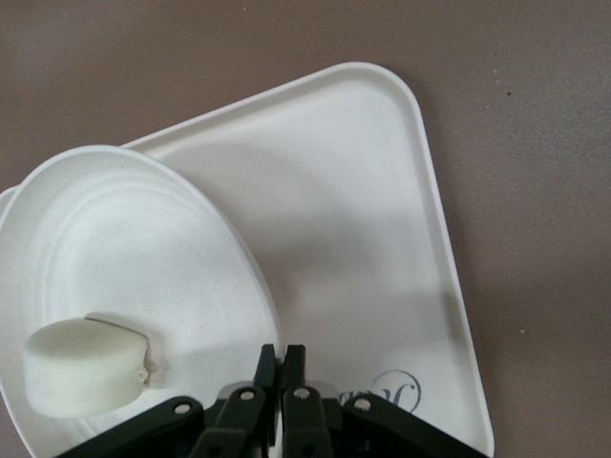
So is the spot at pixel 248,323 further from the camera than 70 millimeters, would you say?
yep

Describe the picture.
A black gripper reaches over a white round dish holding a small off-white rounded object, with the dish overlapping a white tray with rounded corners and dark lettering on a brownish surface.

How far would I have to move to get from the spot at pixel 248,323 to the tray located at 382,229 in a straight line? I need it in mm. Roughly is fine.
82 millimeters

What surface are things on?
They are on a plain, smooth brownish surface.

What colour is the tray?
The tray is white.

